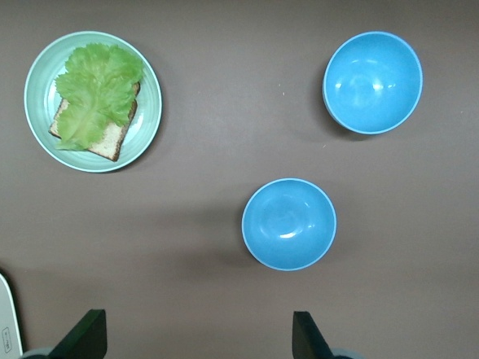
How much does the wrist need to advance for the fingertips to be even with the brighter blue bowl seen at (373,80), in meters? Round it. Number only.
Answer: 0.31
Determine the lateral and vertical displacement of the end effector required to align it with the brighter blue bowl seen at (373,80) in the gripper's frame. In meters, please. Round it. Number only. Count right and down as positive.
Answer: 0.23, -0.21
